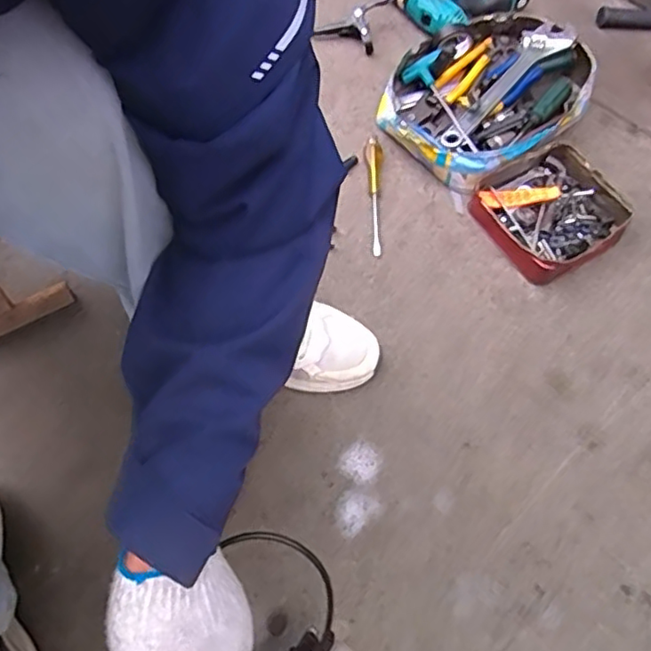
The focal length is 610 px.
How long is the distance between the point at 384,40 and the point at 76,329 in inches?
26.52

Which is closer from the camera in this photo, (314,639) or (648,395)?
(314,639)

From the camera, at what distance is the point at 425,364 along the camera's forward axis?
728 mm

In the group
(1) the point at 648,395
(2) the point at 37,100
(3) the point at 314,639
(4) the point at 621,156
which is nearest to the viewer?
(2) the point at 37,100

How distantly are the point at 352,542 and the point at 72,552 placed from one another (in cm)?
29.1

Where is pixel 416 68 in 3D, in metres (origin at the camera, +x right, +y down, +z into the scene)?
(0.136, -0.384, 0.889)

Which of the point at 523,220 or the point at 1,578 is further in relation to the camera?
the point at 523,220

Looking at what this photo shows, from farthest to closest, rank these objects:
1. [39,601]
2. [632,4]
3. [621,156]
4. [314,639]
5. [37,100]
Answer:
[632,4] > [621,156] > [39,601] > [314,639] > [37,100]

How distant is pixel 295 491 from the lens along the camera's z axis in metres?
0.667

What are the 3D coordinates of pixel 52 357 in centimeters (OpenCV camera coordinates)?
(-32.7, 3.8, 72.6)

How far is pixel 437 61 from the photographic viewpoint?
0.879 m

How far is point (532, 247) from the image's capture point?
2.574 feet

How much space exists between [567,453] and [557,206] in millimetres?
340

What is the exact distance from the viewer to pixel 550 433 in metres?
0.690

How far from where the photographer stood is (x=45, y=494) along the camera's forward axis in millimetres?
662

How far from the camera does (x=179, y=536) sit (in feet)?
1.174

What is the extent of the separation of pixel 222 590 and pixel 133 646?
0.059 metres

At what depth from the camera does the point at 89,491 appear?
67.2 centimetres

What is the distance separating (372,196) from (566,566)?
50.6 cm

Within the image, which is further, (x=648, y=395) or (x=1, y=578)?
(x=648, y=395)

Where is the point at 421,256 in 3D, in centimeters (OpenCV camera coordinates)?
(12.7, -9.2, 79.6)

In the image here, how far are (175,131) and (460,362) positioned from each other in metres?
0.521

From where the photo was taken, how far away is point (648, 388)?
0.716m
